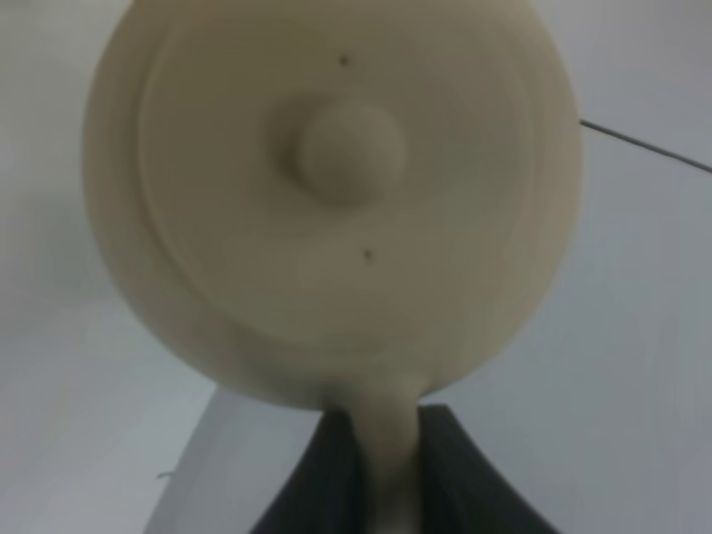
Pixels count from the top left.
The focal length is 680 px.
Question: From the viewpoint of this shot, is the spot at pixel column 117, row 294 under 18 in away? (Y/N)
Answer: Y.

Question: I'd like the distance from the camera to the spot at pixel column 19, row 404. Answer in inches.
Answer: I'd say 9.3 in.

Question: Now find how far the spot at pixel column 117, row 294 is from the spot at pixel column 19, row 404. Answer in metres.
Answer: Around 0.049 m, point to point.

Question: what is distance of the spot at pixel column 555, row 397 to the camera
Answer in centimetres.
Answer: Roughly 30.3 cm from the viewpoint.

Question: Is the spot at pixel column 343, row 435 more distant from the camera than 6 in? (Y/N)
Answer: N.

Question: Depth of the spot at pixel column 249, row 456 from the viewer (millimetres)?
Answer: Depth: 365 mm.

